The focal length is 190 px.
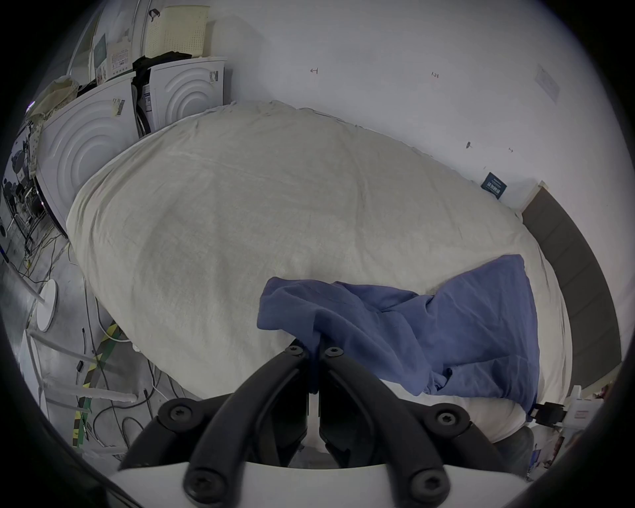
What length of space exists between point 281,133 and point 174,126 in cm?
49.8

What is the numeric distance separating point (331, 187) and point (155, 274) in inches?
13.31

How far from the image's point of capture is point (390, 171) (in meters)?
0.479

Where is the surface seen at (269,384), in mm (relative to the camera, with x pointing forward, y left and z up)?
(60, 19, -50)

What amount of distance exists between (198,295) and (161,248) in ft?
0.350

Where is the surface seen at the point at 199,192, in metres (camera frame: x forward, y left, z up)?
(0.292, 0.218, 0.115)

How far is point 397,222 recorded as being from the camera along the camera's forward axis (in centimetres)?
33.6

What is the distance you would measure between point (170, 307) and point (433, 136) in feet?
4.177

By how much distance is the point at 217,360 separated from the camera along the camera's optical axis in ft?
0.521

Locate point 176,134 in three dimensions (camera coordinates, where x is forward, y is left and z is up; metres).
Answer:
(0.453, 0.504, 0.432)

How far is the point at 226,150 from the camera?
0.399 metres

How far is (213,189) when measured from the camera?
0.994 feet

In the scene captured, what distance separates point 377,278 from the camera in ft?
0.830

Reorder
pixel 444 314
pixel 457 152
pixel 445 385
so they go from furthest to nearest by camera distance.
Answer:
1. pixel 457 152
2. pixel 444 314
3. pixel 445 385

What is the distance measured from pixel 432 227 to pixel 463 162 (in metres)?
0.921

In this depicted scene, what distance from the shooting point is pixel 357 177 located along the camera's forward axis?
0.404 meters

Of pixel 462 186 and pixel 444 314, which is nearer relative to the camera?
pixel 444 314

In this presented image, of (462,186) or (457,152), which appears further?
(457,152)

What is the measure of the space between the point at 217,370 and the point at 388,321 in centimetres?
19.3

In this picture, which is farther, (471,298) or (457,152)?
(457,152)

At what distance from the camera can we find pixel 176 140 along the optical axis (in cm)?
42.2

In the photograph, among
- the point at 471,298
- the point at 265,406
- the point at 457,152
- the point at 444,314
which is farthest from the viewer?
the point at 457,152

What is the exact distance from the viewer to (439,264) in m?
0.297
